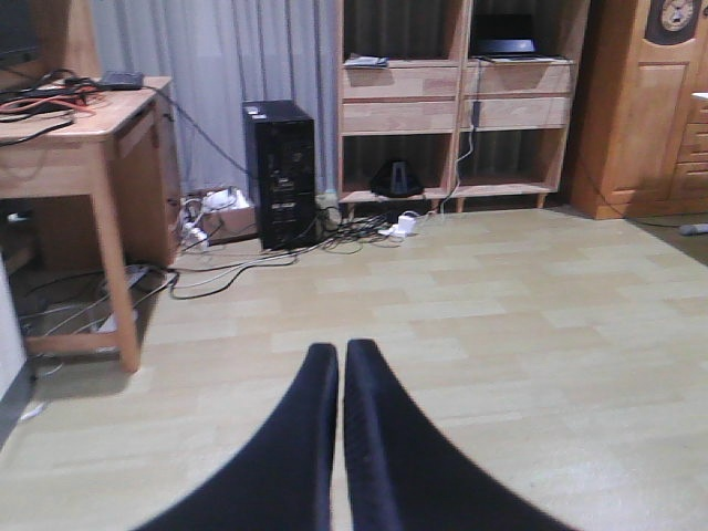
1. Nearer to camera: the black computer tower at <282, 170>, or the wooden desk at <94, 137>? Answer in a sentence.
In the depth comparison of the black computer tower at <282, 170> and the wooden desk at <94, 137>, the closer one is the wooden desk.
2. Nearer to camera: the point at <22, 471>, or the point at <533, 40>? Answer in a sentence.
In the depth comparison of the point at <22, 471> and the point at <533, 40>, the closer one is the point at <22, 471>.
3. Nearer to camera: the point at <300, 153>, or the point at <410, 207>? Answer in a sentence.
In the depth comparison of the point at <300, 153> and the point at <410, 207>, the closer one is the point at <300, 153>.
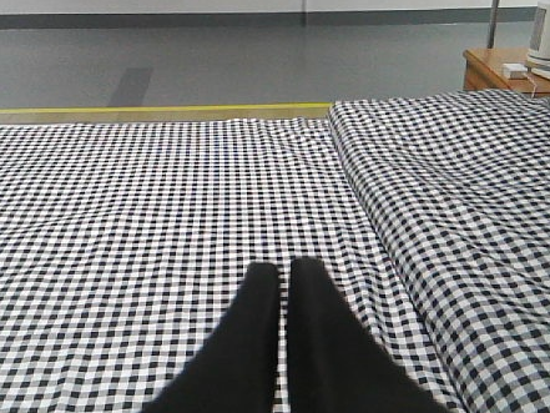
4. Nearer to camera: the point at <400, 383>, or the point at <465, 172>? Answer in a sentence.
In the depth comparison of the point at <400, 383> and the point at <465, 172>, the closer one is the point at <400, 383>.
5. Nearer to camera: the check cloth at <125, 237>, or the point at <110, 162>? Answer in a sentence.
In the depth comparison of the check cloth at <125, 237> and the point at <110, 162>, the closer one is the check cloth at <125, 237>.
6. Nearer to camera: the point at <516, 180>, or the point at <96, 91>? Answer in a sentence.
In the depth comparison of the point at <516, 180> and the point at <96, 91>, the closer one is the point at <516, 180>.
